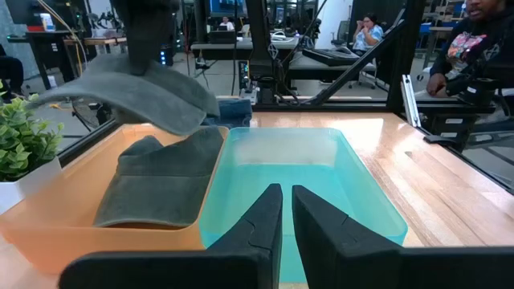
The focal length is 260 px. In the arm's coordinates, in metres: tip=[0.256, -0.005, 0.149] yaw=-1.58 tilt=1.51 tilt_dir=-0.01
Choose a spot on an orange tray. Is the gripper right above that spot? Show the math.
Orange tray: pixel (47, 233)
Going straight down, the gripper lands: below the picture
Offset right in the picture ~ -0.207 m
Offset up in the picture ~ 0.093 m
Picture right, in the arm's axes = (cos(yaw), sin(yaw)) = (cos(-1.58), sin(-1.58)) = (-0.009, -1.000)
Picture up, in the arm's axes = (-sin(yaw), cos(yaw)) = (1.000, -0.009)
Move = offset right * picture right + offset up * picture up = -0.207 * (-0.009, -1.000) + 0.093 * (1.000, -0.009) = (0.095, 0.206) m
Target = tip + move = (0.256, -0.005) + (0.095, 0.206) = (0.351, 0.201) m
Distance to move = sqrt(0.095**2 + 0.206**2) = 0.227 m
Lined up (within 0.02 m)? 0.227 >= 0.02, so no
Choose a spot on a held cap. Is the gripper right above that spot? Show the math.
Held cap: pixel (136, 91)
Going straight down, the gripper lands: below the picture
Offset right in the picture ~ -0.127 m
Offset up in the picture ~ 0.154 m
Picture right, in the arm's axes = (cos(yaw), sin(yaw)) = (cos(-1.58), sin(-1.58)) = (-0.009, -1.000)
Picture up, in the arm's axes = (-sin(yaw), cos(yaw)) = (1.000, -0.009)
Move = offset right * picture right + offset up * picture up = -0.127 * (-0.009, -1.000) + 0.154 * (1.000, -0.009) = (0.155, 0.126) m
Target = tip + move = (0.256, -0.005) + (0.155, 0.126) = (0.411, 0.121) m
Distance to move = sqrt(0.155**2 + 0.126**2) = 0.200 m
Lined up (within 0.02 m)? 0.200 >= 0.02, so no
